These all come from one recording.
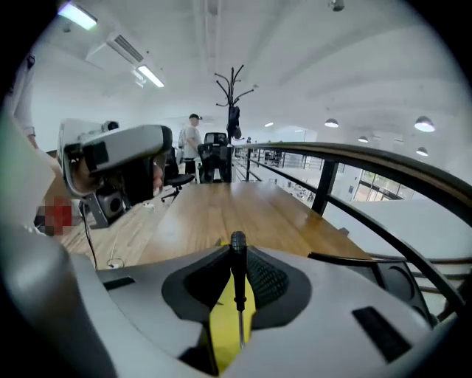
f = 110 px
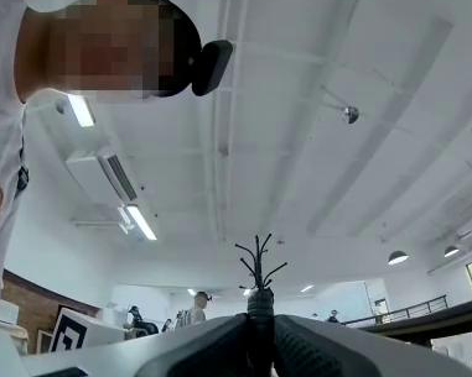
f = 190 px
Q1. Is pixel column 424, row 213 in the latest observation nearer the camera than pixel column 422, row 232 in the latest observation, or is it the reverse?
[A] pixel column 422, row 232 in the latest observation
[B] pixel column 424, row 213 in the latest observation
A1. [B]

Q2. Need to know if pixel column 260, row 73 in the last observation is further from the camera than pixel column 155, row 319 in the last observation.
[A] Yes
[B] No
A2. [B]

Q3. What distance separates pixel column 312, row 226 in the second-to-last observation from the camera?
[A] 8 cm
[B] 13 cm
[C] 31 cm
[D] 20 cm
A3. [C]

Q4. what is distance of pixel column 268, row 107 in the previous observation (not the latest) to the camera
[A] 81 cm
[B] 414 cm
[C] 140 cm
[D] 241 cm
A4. [B]

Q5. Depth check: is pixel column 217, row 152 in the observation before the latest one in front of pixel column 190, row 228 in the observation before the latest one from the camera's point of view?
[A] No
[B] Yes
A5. [A]

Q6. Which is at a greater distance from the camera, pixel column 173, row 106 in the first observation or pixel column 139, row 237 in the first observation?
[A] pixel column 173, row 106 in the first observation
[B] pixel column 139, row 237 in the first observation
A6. [A]

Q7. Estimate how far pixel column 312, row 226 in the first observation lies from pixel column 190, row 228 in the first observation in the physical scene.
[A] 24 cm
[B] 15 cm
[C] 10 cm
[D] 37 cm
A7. [D]

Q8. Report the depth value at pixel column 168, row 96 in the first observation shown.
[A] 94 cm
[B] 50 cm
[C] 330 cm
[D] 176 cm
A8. [C]

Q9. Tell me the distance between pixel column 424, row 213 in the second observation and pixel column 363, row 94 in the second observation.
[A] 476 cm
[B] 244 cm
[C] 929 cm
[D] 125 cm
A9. [A]

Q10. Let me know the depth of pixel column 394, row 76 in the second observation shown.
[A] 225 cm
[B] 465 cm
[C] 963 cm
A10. [A]

